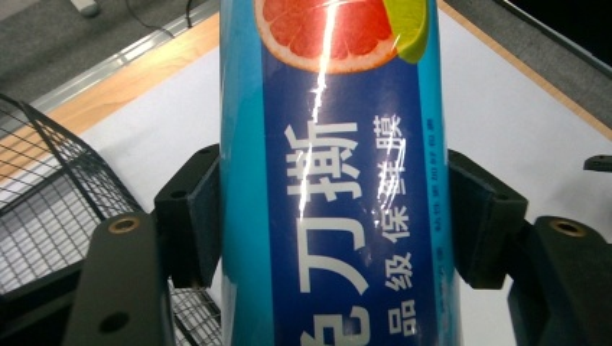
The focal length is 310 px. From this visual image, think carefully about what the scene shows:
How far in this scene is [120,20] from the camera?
121.3cm

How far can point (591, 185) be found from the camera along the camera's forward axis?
13.63 inches

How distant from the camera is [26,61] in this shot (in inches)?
44.01

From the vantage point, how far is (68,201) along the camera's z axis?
30.3 cm

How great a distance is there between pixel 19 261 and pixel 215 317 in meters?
0.186

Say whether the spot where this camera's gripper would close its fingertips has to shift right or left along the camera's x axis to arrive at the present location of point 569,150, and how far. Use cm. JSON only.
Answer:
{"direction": "right", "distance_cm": 29.7}

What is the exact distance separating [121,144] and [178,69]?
11.5 centimetres

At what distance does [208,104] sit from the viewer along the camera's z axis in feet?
1.157

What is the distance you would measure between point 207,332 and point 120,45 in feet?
4.103

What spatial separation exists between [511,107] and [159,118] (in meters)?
0.411

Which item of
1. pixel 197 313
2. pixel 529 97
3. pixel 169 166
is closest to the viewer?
pixel 197 313

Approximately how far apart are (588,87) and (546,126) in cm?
105.7

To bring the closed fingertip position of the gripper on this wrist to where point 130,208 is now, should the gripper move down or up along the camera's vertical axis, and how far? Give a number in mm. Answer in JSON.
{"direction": "down", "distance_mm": 29}

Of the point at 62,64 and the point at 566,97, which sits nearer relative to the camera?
the point at 566,97

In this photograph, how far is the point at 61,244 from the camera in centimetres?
28.9

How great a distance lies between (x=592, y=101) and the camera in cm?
108.6

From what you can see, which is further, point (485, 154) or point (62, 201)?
point (485, 154)

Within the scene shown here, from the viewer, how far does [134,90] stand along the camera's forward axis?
0.365 m

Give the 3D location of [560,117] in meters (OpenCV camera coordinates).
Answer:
(0.310, -0.067, 0.375)

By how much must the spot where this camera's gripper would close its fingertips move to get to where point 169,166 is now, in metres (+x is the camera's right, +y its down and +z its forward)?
(-0.151, -0.013, 0.211)

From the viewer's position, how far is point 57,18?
1.196m

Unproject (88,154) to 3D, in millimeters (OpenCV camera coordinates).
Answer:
(-212, -17, 305)

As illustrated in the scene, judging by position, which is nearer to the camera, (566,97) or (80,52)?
(566,97)

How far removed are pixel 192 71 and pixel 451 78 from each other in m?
0.314

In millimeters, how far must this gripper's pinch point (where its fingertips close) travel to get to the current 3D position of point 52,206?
318

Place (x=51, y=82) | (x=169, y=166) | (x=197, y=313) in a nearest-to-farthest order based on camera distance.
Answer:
(x=197, y=313) < (x=169, y=166) < (x=51, y=82)

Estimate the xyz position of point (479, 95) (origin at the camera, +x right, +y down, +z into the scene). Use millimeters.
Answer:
(213, -93, 377)
